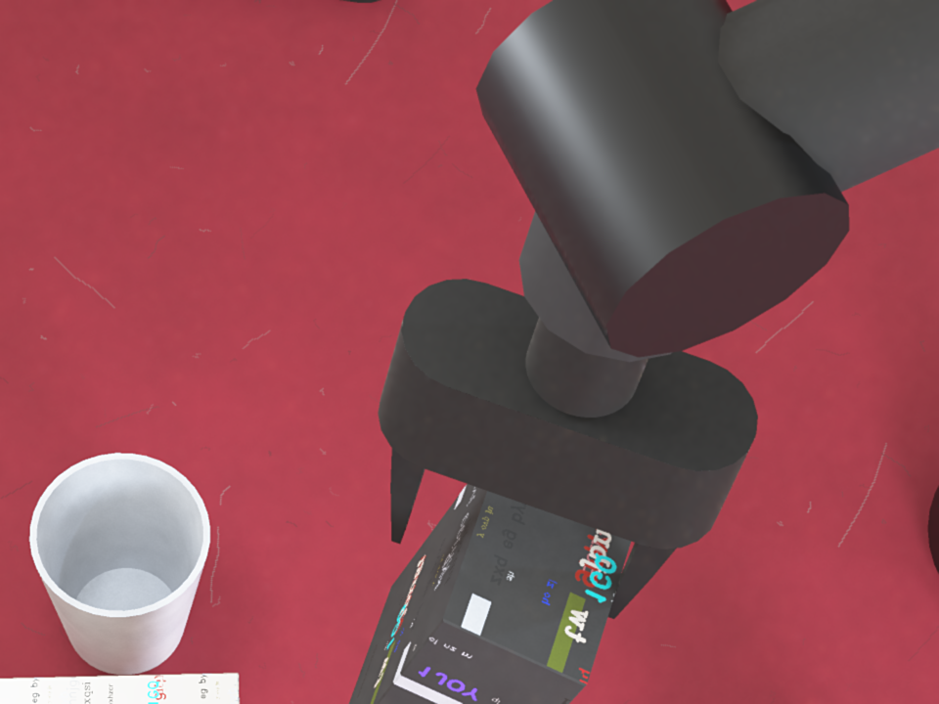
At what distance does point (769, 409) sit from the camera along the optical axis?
5.280 feet

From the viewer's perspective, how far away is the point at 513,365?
1.135 meters

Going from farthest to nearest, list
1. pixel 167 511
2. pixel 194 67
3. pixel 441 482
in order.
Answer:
pixel 194 67 > pixel 441 482 > pixel 167 511

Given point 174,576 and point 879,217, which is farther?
point 879,217

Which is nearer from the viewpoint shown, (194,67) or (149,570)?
(149,570)

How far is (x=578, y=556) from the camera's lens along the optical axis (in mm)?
1241

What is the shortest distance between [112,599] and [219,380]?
13.5cm

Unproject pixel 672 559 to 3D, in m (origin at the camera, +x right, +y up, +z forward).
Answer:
(0.103, -0.106, 1.565)

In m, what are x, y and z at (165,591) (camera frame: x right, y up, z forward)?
(-0.151, -0.119, 1.532)

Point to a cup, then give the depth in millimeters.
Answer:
(121,557), 1528 millimeters

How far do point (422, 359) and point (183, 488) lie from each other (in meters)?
0.349

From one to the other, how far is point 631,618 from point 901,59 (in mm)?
600

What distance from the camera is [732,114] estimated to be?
991 mm

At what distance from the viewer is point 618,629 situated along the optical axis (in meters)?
1.545

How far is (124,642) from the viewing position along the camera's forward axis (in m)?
1.459

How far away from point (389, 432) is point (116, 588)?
0.400 meters

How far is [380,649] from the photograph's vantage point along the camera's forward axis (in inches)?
52.22

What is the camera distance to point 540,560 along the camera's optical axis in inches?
48.58
